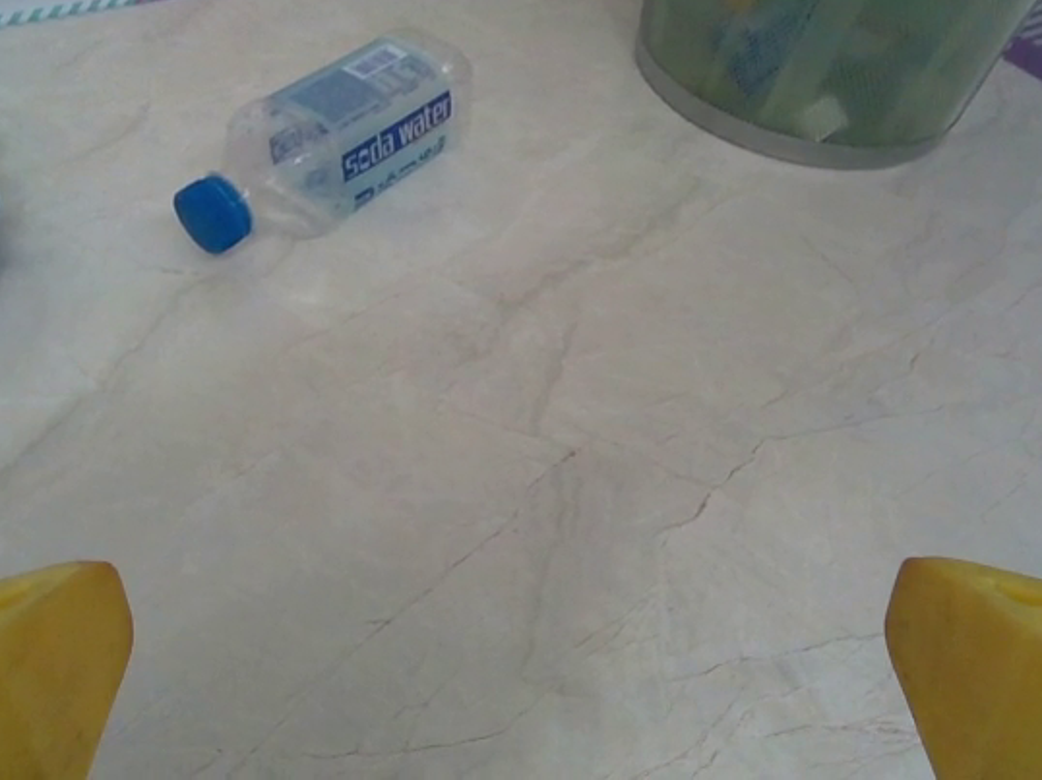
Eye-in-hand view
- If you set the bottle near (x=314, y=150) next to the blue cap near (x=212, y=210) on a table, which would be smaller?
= blue cap
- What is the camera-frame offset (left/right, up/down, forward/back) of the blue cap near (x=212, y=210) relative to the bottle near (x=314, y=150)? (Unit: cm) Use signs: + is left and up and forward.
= (+4.2, -2.8, -1.0)
